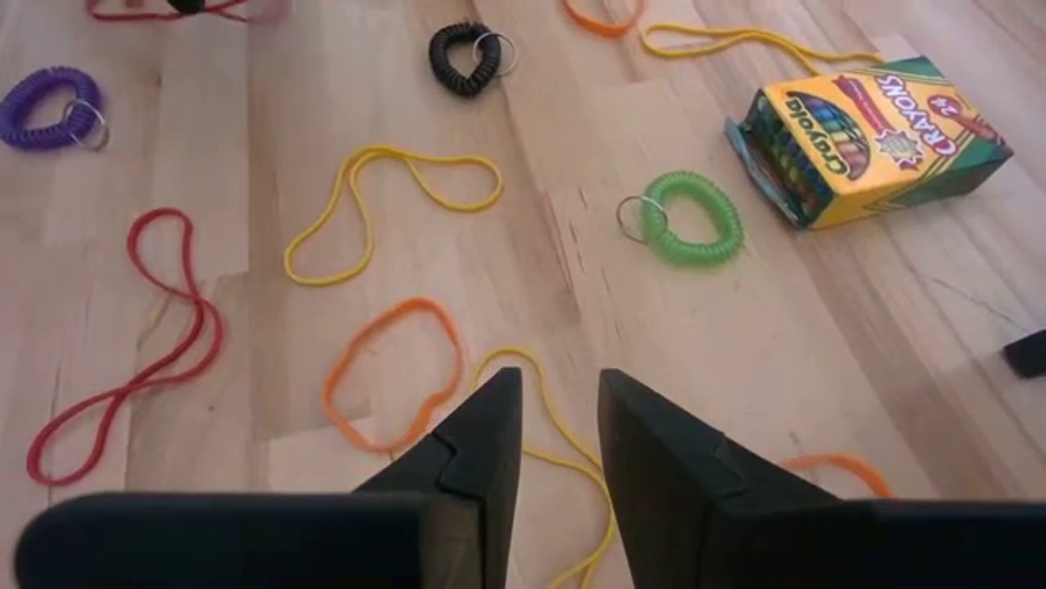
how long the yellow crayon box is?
About 4.4 inches.
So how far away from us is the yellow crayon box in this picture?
Approximately 9.9 inches.
